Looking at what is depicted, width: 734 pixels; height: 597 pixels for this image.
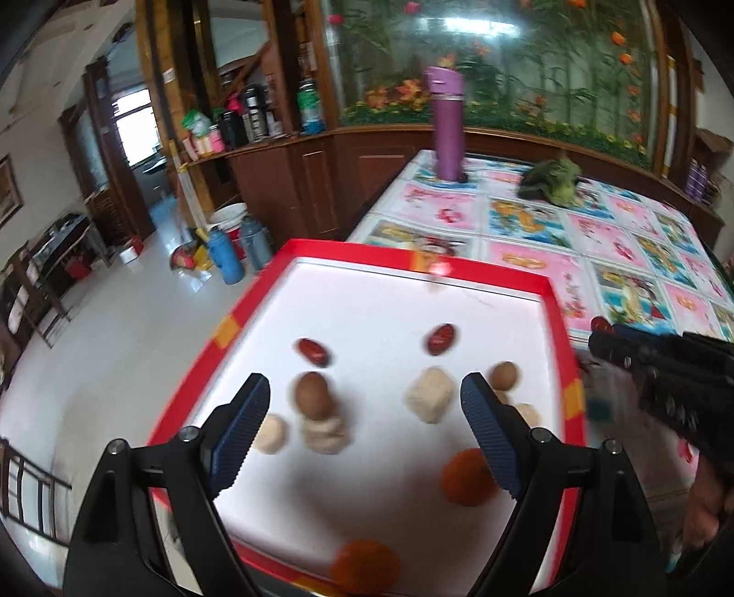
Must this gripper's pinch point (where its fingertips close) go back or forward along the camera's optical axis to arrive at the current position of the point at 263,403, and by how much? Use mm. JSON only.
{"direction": "back", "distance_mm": 31}

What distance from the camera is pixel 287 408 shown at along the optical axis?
17.7 centimetres

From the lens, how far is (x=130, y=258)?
2202 millimetres

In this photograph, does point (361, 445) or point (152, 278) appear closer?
point (361, 445)

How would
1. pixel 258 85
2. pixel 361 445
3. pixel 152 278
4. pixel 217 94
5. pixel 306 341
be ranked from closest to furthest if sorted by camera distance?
pixel 361 445 → pixel 306 341 → pixel 258 85 → pixel 217 94 → pixel 152 278

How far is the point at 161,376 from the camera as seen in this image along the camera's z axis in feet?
3.75

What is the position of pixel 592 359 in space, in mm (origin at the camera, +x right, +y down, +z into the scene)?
(199, 50, 182)

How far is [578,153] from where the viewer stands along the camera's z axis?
2.865 ft

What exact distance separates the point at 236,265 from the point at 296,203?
520 millimetres

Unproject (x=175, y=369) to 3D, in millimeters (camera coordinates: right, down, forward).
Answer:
(-951, 339, 1168)

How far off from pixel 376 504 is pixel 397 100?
144.7cm

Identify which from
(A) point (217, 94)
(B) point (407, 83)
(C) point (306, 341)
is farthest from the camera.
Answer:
(A) point (217, 94)

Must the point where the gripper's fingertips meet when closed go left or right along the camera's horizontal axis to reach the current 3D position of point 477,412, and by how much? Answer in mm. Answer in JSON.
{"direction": "right", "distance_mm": 42}

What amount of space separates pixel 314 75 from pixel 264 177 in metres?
0.63

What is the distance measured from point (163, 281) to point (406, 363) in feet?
7.38

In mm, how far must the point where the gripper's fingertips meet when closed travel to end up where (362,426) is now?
56

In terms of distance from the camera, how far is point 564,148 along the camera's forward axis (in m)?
0.89

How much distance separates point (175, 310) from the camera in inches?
59.36

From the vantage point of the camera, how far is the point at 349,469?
0.14m

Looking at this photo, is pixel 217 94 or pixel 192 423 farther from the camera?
pixel 217 94

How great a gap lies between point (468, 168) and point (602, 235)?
32.6 cm

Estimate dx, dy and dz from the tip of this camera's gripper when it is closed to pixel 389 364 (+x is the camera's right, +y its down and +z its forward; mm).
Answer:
(19, 10, 69)

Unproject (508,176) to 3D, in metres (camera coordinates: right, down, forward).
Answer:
(0.302, -0.265, 0.491)

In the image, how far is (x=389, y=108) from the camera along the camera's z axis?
1.13 m

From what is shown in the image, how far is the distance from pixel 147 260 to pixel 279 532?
115.58 inches

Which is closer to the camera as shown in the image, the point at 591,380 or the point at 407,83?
the point at 591,380

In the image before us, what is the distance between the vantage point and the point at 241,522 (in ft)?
0.39
